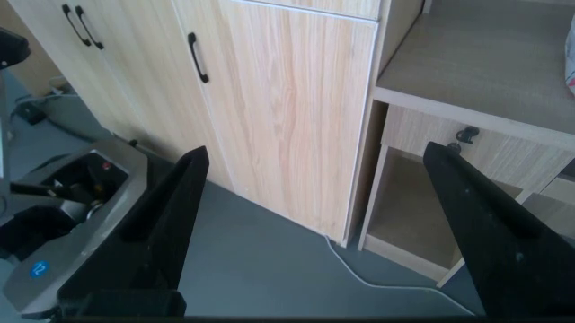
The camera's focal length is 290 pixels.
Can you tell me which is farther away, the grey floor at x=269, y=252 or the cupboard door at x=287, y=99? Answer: the grey floor
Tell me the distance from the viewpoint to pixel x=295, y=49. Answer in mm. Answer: 538 millimetres
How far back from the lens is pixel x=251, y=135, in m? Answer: 0.786 metres
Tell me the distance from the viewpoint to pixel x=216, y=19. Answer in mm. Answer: 570 millimetres
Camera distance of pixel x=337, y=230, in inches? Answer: 36.9 inches
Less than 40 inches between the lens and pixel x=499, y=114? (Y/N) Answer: Y
